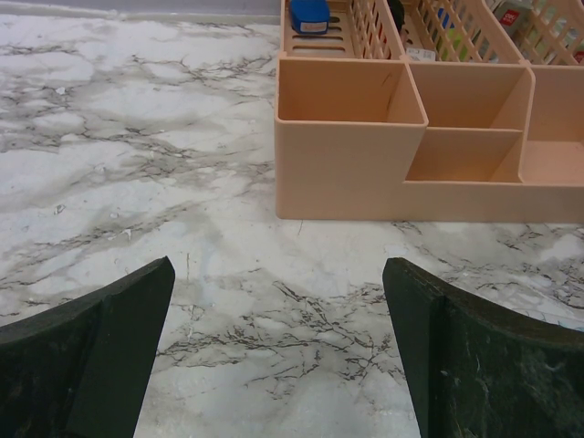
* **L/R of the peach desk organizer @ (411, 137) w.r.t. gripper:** Right.
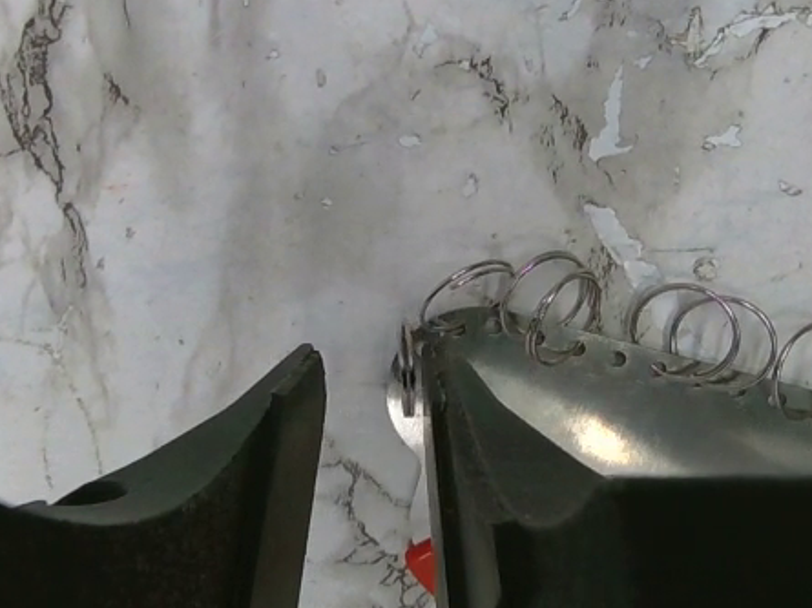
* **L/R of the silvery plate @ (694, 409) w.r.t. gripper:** Right.
